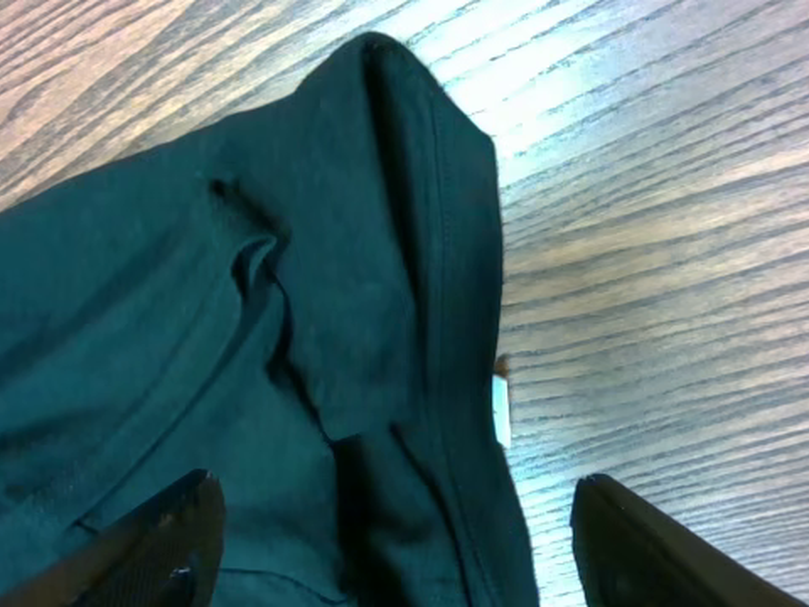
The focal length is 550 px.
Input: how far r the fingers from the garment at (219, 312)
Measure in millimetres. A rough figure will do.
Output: approx. 117 mm
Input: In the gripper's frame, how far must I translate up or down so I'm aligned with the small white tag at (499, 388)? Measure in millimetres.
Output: 37 mm down
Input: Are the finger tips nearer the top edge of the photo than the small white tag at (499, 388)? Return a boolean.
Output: false
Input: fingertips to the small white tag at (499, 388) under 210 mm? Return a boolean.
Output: true
